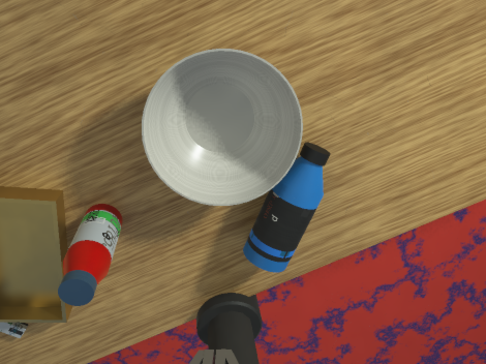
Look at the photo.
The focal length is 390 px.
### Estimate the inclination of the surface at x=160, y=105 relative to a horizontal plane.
53°.

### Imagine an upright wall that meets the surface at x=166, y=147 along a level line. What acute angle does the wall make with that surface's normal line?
51°.

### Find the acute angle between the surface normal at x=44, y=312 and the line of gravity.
89°.

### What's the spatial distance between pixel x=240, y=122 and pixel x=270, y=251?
14.6 cm.

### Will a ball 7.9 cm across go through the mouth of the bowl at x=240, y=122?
Yes.

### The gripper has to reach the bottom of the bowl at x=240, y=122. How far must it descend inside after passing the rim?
5.2 cm.

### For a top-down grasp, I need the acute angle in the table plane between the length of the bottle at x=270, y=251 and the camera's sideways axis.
69°.

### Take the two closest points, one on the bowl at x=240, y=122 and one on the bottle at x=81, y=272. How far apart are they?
8.3 cm.

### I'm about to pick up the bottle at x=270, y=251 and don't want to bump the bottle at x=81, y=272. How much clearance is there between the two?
14.3 cm.

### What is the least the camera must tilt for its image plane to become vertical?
65°.

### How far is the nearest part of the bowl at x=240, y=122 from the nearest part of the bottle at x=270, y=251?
1.5 cm.

